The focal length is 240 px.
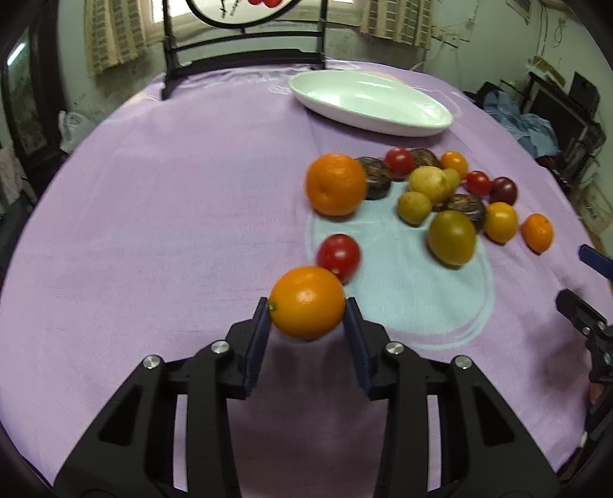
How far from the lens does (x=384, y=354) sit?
0.242 ft

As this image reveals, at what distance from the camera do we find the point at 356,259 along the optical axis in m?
0.132

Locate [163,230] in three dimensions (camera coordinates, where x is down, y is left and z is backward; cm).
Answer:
(-1.0, 11.1, -16.0)

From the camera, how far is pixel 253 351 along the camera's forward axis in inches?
3.09

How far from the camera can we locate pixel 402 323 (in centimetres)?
12.8

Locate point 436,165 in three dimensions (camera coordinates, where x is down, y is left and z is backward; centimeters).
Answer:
(-8.0, -13.4, -20.6)

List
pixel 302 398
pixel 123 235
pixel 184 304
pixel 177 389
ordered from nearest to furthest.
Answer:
pixel 177 389 < pixel 302 398 < pixel 184 304 < pixel 123 235

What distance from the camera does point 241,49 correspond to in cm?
78.1

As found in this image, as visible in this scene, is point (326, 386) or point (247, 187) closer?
point (326, 386)

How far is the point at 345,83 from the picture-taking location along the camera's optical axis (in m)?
0.359

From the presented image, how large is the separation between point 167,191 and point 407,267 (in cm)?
20.8

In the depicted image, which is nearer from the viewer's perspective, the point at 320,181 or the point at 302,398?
the point at 302,398

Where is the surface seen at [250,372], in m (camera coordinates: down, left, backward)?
(0.045, 0.019, -0.072)

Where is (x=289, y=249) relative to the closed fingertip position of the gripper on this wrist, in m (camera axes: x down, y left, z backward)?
(-0.031, 0.011, -0.026)

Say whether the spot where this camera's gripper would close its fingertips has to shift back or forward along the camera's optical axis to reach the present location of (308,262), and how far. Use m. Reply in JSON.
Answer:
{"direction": "forward", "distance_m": 0.021}

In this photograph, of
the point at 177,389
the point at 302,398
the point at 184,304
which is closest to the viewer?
the point at 177,389

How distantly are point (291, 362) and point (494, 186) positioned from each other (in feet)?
0.861

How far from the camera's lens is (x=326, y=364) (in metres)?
0.113

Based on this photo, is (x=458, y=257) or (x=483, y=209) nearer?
(x=458, y=257)

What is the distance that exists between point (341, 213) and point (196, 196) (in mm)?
120

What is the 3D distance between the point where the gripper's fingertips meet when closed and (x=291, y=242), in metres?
0.047

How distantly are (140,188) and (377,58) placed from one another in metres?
1.209

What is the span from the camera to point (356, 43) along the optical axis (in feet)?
2.617

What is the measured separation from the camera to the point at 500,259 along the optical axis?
6.27 inches

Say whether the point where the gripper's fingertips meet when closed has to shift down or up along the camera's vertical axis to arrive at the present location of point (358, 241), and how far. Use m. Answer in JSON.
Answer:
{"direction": "up", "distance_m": 0.036}

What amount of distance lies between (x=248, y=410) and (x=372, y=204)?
171mm

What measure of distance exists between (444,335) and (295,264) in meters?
0.108
